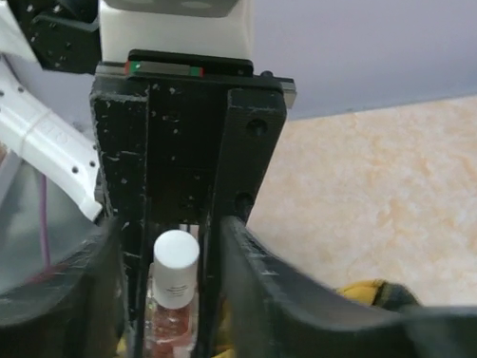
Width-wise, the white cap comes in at 15 millimeters.
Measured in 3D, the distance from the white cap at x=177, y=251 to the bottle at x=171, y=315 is 33 millimeters.
